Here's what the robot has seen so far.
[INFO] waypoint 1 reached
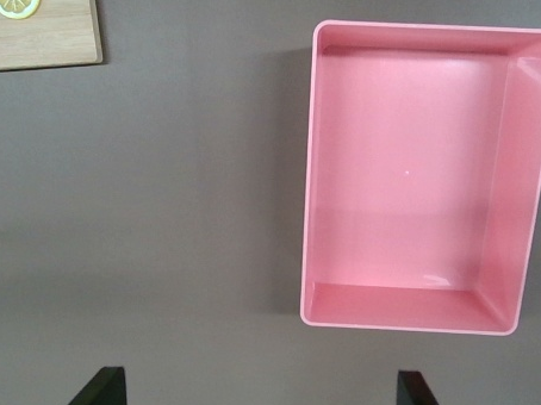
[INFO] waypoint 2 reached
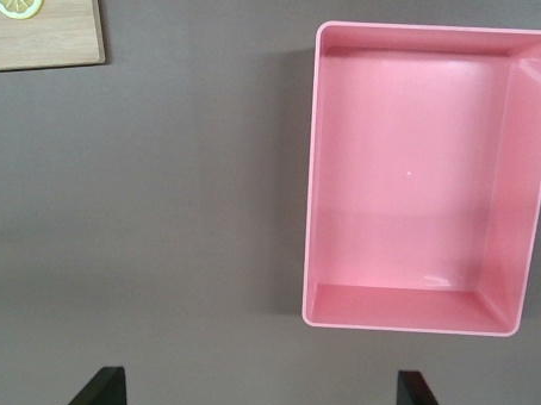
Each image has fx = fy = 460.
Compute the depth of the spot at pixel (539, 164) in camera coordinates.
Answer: The camera is 46.0 centimetres from the spot at pixel (539, 164).
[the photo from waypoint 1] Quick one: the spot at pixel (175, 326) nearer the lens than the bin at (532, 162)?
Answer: Nope.
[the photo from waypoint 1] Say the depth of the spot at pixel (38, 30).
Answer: The depth is 55.7 centimetres.
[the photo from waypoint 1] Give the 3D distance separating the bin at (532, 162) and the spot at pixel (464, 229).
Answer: Around 13.0 centimetres.
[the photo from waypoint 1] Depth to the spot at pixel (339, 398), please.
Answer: The spot at pixel (339, 398) sits about 63.7 centimetres away.
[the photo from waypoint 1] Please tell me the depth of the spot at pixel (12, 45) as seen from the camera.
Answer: The spot at pixel (12, 45) sits about 56.4 centimetres away.
